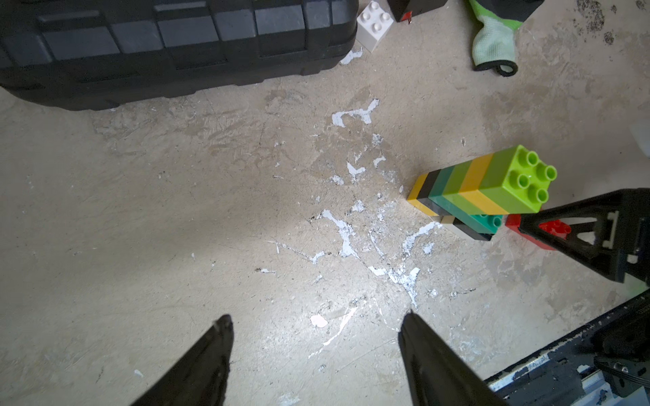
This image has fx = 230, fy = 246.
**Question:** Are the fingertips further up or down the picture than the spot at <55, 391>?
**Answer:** The fingertips are further up in the picture.

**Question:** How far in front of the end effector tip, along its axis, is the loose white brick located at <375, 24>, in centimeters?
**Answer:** I'd say 24 centimeters.

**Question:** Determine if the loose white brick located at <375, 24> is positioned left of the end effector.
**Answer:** no

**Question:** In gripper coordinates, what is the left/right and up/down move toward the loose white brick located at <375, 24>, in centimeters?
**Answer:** You'd move 6 centimeters right and 13 centimeters up.

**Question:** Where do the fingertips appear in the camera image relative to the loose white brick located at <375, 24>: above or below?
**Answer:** The fingertips appear below the loose white brick located at <375, 24> in the camera image.

